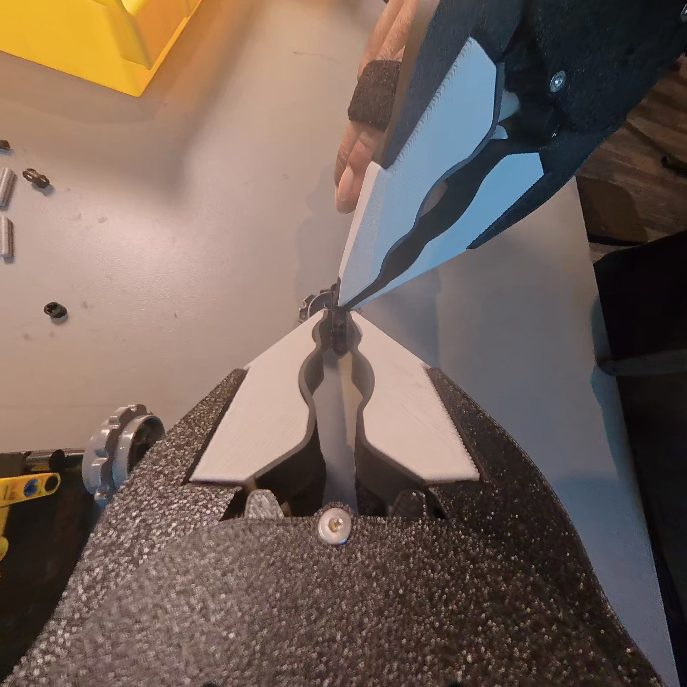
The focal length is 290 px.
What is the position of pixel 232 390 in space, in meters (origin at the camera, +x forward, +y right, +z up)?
(0.087, -0.033, -0.014)

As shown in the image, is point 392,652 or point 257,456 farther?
point 257,456

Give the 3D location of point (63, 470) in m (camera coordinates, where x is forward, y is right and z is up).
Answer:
(0.110, -0.107, -0.049)

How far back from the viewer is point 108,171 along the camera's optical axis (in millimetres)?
177

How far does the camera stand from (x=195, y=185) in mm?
188

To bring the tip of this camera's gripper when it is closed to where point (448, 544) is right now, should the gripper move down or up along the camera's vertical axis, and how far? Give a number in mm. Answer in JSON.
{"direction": "down", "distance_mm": 49}

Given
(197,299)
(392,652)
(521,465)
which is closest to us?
(392,652)

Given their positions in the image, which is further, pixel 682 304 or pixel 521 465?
pixel 682 304

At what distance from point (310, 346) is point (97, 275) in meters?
0.138

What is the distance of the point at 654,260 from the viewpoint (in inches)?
9.13

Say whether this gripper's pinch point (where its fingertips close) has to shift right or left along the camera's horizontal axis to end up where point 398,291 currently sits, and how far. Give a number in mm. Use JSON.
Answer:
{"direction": "right", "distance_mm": 38}

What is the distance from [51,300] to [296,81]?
241 mm

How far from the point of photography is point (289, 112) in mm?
225

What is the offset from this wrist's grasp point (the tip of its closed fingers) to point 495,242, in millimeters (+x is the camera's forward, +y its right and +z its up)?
(80, 122, 67)

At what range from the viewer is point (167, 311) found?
160 mm

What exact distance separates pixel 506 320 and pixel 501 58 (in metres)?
0.157

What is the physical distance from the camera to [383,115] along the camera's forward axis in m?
0.107

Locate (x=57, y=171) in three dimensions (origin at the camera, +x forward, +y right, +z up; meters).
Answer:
(0.170, -0.168, 0.101)

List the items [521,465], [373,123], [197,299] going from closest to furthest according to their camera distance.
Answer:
[521,465] → [373,123] → [197,299]

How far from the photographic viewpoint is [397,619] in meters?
0.042

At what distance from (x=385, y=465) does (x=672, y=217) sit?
2.403 m

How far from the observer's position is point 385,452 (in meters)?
0.070

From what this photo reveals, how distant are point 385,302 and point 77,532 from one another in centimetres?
18.2

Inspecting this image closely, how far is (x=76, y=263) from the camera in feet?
0.515

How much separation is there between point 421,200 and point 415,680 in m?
0.127

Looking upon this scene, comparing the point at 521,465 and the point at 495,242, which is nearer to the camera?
the point at 521,465

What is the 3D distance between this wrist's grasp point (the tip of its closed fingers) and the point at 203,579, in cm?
12.1
